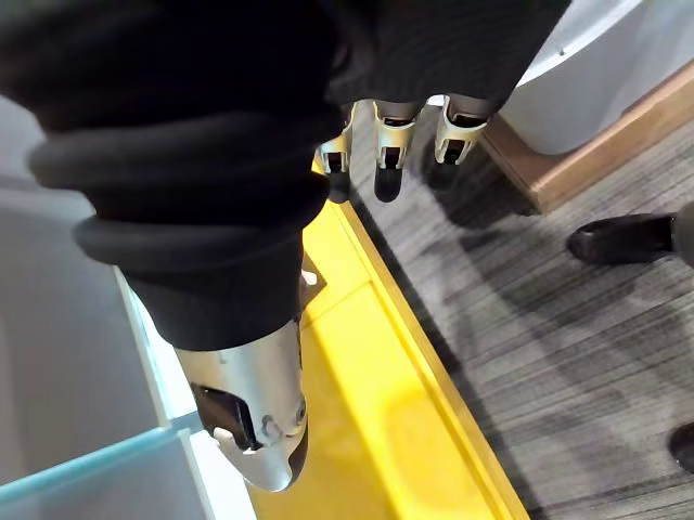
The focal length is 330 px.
The surface at (604, 385) is how far from the camera in cm?
Answer: about 50.2 centimetres
the depth at the surface at (464, 316) in cm?
Answer: about 61.4 centimetres
Not the pixel distance, the real one: how far is the surface at (464, 316) from the surface at (235, 282) in cm?
Answer: about 61.9 centimetres
Depth estimate for the surface at (657, 215), please. Report lengths in cm.
Answer: about 46.5 centimetres
Distance of the surface at (269, 377) relative to the surface at (657, 215) in cm?
Answer: about 62.3 centimetres
